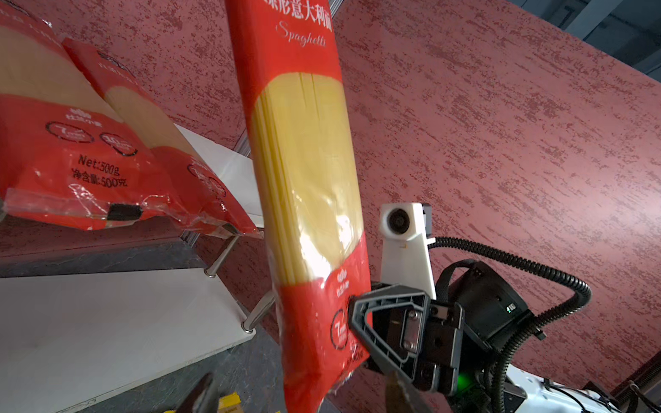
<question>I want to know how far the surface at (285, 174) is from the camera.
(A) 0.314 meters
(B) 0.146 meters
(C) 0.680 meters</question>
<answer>(B) 0.146 meters</answer>
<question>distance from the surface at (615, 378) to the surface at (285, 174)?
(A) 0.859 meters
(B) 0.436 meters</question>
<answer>(A) 0.859 meters</answer>
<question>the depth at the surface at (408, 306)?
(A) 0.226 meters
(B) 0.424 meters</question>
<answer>(A) 0.226 meters</answer>
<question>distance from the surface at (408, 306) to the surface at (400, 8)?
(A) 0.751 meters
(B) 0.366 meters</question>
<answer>(A) 0.751 meters</answer>
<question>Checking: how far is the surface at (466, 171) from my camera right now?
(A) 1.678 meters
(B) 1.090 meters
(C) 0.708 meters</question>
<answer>(C) 0.708 meters</answer>
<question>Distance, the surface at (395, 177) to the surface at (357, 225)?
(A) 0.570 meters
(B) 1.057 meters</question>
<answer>(A) 0.570 meters</answer>
